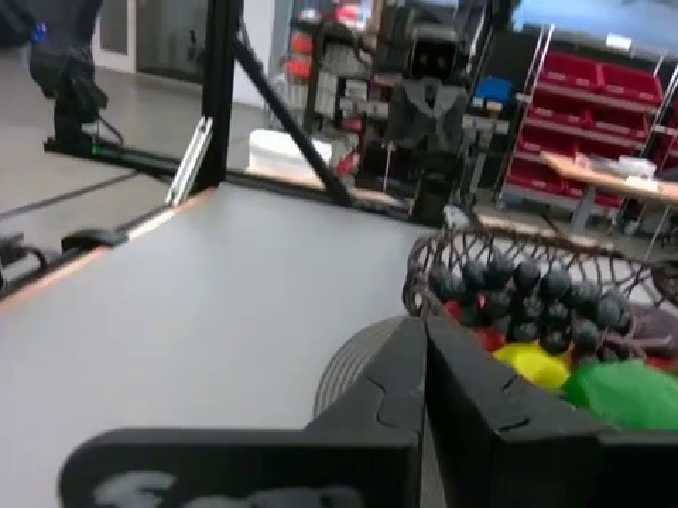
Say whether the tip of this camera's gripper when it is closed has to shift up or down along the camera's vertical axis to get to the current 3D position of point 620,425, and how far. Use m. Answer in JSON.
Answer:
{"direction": "down", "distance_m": 0.059}

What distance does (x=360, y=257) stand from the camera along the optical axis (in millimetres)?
573

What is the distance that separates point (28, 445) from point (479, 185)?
394.5 centimetres

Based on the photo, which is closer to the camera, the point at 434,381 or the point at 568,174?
the point at 434,381

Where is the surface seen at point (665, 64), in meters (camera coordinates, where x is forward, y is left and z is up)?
(3.400, -2.599, 1.512)

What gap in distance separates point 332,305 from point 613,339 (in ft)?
0.842

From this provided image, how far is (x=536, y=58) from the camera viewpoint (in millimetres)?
3605

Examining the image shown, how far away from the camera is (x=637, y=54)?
3447 mm

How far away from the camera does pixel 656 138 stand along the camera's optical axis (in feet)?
11.369

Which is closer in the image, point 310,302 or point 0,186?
point 310,302

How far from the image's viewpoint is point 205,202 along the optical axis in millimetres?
662

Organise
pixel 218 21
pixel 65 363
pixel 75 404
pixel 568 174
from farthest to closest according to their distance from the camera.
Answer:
pixel 568 174
pixel 218 21
pixel 65 363
pixel 75 404

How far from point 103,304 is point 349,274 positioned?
0.246 meters

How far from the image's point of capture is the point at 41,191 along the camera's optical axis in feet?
8.799

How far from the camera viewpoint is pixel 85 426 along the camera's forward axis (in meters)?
0.285

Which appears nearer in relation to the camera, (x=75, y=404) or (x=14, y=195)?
(x=75, y=404)

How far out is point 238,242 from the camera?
56.1 cm

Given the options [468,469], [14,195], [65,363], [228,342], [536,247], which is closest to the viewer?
[468,469]

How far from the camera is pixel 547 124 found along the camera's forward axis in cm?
361.4

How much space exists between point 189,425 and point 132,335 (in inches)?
4.34

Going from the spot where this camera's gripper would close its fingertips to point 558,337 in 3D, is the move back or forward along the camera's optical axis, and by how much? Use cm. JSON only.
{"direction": "forward", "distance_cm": 16.6}

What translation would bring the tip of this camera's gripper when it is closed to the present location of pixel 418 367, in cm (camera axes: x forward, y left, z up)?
(-3.2, 0.6, 0.0)

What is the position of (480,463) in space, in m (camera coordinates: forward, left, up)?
(0.063, -0.020, -0.030)

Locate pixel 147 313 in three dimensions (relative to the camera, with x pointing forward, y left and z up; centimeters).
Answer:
(39.9, 16.1, -5.1)

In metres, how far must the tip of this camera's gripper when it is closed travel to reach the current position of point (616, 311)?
0.226

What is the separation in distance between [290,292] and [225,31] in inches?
16.36

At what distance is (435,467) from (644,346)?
0.511ft
